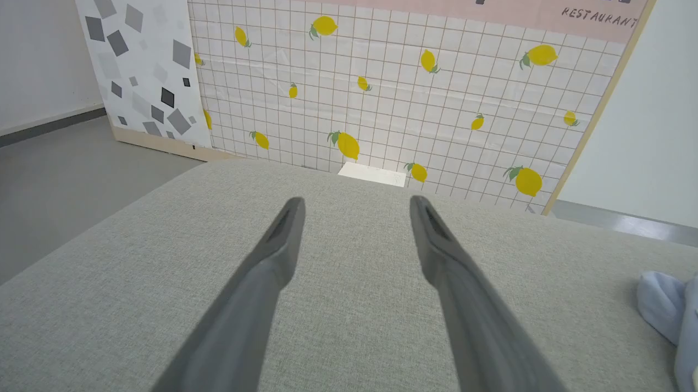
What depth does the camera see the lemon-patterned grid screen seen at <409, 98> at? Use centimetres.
The lemon-patterned grid screen seen at <409, 98> sits about 80.3cm away.
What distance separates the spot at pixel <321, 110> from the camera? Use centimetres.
Roughly 89.2cm from the viewpoint.
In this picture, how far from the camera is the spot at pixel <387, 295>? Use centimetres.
Looks like 23.9cm.
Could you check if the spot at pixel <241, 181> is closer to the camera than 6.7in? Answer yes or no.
no
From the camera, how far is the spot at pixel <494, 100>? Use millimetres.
749mm, roughly.
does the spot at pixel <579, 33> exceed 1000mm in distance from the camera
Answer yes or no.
no
